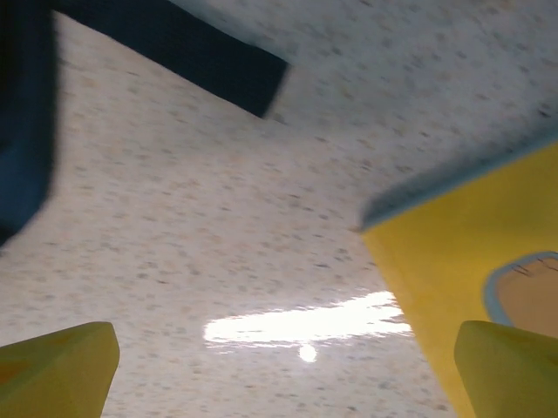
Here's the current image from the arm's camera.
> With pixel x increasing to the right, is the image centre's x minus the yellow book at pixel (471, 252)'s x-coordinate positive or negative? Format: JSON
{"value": "negative"}
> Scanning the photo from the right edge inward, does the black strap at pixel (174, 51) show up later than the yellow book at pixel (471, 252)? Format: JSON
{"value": "yes"}
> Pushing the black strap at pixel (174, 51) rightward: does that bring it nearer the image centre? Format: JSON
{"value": "yes"}
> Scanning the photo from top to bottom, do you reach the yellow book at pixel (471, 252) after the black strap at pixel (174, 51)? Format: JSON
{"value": "yes"}
